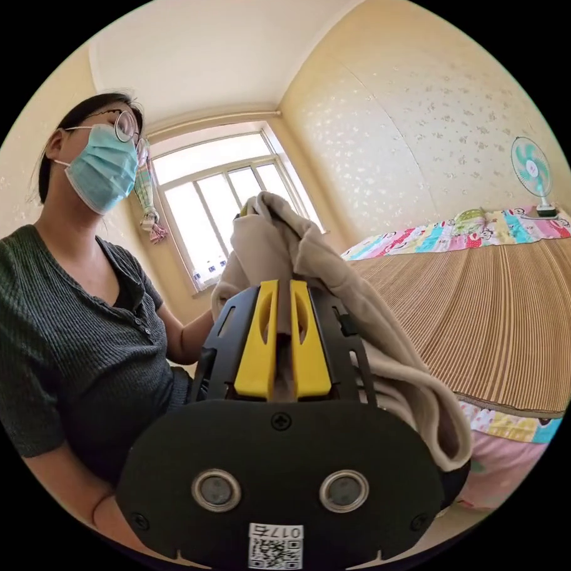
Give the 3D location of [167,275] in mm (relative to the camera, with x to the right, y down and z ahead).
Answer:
(-1387, -122, 1780)

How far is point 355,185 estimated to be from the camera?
6.657ft

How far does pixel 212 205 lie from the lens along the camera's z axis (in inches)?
84.41

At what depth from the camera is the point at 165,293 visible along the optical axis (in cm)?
175.4

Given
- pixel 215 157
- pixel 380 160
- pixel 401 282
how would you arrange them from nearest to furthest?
pixel 401 282, pixel 380 160, pixel 215 157

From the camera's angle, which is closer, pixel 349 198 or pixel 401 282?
pixel 401 282

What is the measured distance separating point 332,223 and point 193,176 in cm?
219.8

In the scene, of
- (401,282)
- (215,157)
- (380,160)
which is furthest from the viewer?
(215,157)

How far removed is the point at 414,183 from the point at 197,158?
2886 millimetres

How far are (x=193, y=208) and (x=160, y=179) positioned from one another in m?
0.717

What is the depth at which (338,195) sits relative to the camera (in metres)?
2.370

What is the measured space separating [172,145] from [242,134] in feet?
3.991

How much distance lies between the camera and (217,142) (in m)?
2.172

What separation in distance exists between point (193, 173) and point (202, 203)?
1.774 ft

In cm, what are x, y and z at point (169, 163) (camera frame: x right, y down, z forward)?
(-169.0, -179.5, 186.1)

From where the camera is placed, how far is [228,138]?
2246 mm

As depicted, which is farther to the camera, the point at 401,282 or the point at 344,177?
the point at 344,177

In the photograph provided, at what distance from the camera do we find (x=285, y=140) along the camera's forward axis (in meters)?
2.370

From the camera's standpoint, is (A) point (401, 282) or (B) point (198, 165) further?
(B) point (198, 165)

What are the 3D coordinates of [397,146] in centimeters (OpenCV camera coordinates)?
(118.3, -144.8, 126.6)

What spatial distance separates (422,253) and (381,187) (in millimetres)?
1289

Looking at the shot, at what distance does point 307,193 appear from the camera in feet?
8.112

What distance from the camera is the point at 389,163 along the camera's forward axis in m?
1.469
